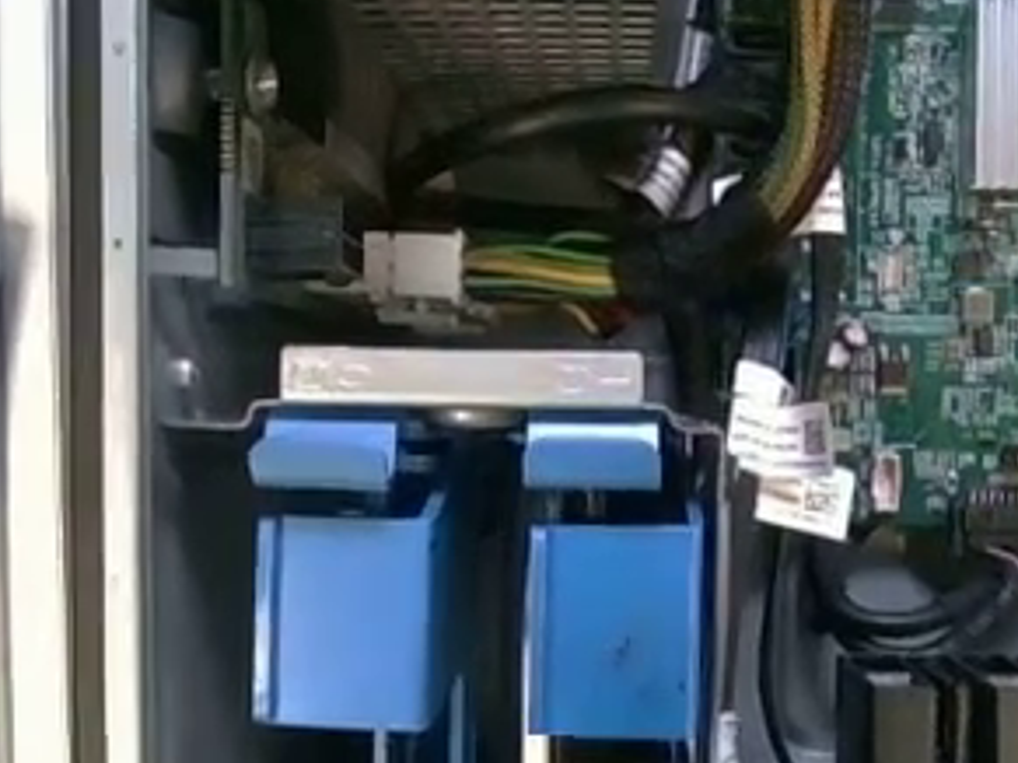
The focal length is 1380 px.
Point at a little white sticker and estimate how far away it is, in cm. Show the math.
Location: (795, 505)
Endpoints: (762, 494), (852, 507)
Span in pixels = sqrt((852 - 762)**2 + (507 - 494)**2) = 91 px
True span ~ 1.7 cm
Depth = focal length * true span / span in pixels = 1380 * 1.7 / 91 = 25.8 cm
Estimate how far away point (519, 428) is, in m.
0.173
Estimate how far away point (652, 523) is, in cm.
17.3
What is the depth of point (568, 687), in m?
0.170
